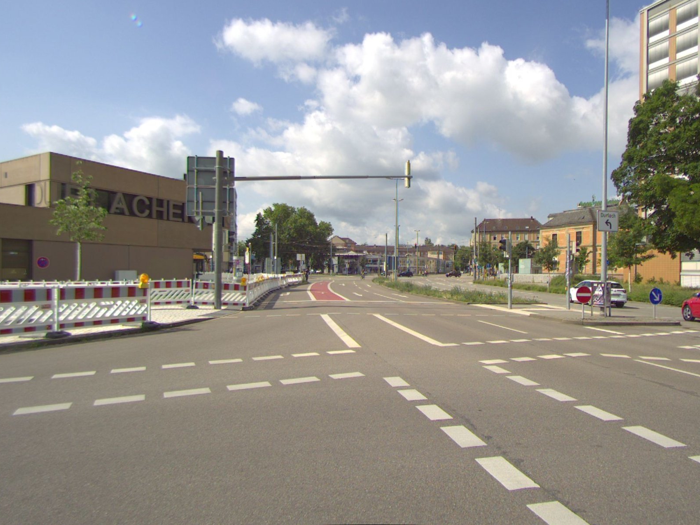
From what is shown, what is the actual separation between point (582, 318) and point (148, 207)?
88.3ft

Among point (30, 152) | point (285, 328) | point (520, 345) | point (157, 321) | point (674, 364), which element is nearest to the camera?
point (674, 364)

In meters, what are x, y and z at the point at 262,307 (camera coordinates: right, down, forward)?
(-3.44, 1.74, 17.34)

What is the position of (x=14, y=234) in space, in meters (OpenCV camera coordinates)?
(-17.18, -1.37, 23.21)

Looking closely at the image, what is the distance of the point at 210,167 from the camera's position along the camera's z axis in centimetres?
1821

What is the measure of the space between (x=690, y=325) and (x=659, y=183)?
22624 millimetres

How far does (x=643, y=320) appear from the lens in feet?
46.1

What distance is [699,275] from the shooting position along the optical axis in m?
42.3

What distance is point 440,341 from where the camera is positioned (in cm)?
904

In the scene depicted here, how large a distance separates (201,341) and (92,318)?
337 centimetres

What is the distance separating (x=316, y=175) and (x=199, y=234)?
17640 millimetres

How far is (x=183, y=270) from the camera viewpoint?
31837 millimetres

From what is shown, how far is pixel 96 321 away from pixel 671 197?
34.2 meters

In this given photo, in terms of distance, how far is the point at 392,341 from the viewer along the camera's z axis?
904 centimetres

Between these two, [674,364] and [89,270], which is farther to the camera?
[89,270]

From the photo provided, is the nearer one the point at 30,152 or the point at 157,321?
the point at 157,321

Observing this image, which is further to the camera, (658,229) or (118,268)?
(658,229)

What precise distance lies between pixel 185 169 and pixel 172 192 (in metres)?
14.2

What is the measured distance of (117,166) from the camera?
91.1ft

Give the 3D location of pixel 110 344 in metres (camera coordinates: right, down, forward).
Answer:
(-4.73, 1.56, 8.80)

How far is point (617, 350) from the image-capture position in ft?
27.1

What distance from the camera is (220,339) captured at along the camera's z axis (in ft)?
30.6

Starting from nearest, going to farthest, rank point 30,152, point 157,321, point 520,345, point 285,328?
point 520,345 → point 285,328 → point 157,321 → point 30,152
